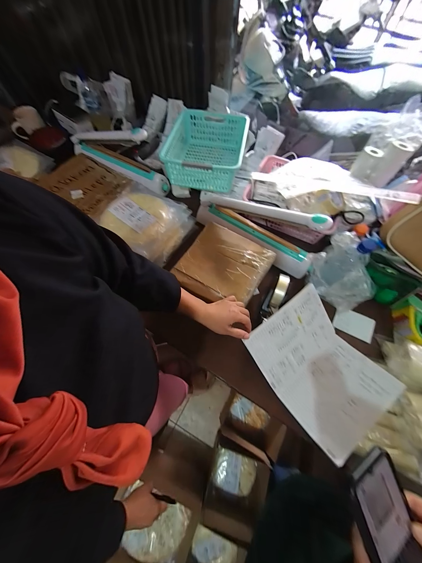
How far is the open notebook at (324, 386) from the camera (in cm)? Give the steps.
Edges: (269, 317), (372, 428)
Actual size ~ 37.7 cm
Apparent size = sqrt((372 - 269)**2 + (428 - 317)**2) = 151 px
Focal length ~ 200 px
Depth = focal length * actual size / apparent size = 200 * 37.7 / 151 = 49.9 cm
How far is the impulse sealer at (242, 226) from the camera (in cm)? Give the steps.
Edges: (200, 203), (329, 228)
Actual size ~ 38.6 cm
Apparent size = sqrt((329 - 200)**2 + (228 - 203)**2) = 131 px
Depth = focal length * actual size / apparent size = 200 * 38.6 / 131 = 58.9 cm
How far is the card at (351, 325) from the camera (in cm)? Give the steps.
Edges: (334, 315), (373, 333)
Actual size ~ 12.6 cm
Apparent size = sqrt((373 - 334)**2 + (333 - 315)**2) = 43 px
Depth = focal length * actual size / apparent size = 200 * 12.6 / 43 = 58.6 cm
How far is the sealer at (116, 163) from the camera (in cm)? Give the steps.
Edges: (71, 137), (170, 187)
Actual size ~ 38.3 cm
Apparent size = sqrt((170 - 71)**2 + (187 - 137)**2) = 111 px
Depth = focal length * actual size / apparent size = 200 * 38.3 / 111 = 69.0 cm
